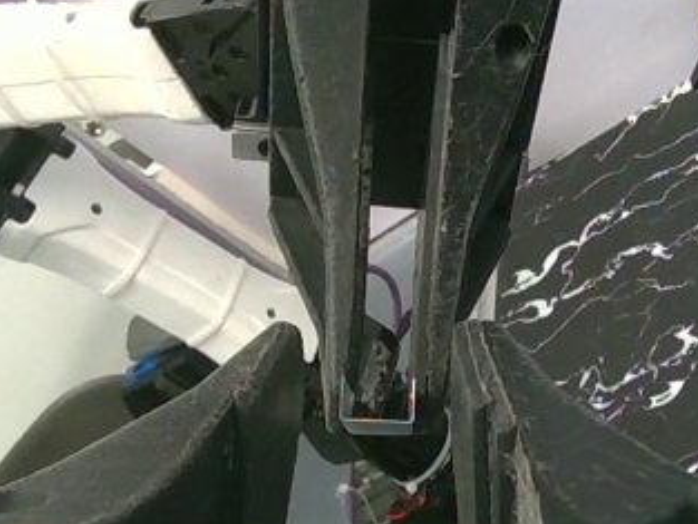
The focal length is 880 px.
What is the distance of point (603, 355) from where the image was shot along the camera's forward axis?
571 mm

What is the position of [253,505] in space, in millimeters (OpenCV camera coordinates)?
(-12, 32, 117)

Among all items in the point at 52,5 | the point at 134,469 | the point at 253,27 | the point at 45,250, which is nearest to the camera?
the point at 134,469

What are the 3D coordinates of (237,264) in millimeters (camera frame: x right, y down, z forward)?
(-68, 1, 557)

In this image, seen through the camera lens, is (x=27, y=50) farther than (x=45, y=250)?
No

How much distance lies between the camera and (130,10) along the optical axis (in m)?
0.337

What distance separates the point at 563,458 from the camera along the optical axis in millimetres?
83

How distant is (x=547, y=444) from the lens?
88mm

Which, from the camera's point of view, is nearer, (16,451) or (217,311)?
(217,311)

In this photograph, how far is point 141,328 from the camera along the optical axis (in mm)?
1039

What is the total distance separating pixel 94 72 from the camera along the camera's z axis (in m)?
0.361

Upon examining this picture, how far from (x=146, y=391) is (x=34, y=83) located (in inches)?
26.99

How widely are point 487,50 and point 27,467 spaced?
1328mm

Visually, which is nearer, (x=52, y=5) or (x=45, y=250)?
(x=52, y=5)

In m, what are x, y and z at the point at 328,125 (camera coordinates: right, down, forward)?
(-0.004, -0.027, 0.175)

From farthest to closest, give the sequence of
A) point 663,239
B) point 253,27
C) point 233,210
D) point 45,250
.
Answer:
point 233,210
point 663,239
point 45,250
point 253,27

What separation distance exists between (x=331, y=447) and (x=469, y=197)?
0.437 meters

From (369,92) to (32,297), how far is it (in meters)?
2.582

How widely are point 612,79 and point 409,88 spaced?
59.5cm

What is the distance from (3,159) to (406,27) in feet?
1.123

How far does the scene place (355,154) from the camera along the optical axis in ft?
0.575

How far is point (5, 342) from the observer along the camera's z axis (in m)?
2.521

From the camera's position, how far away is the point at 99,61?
13.94 inches
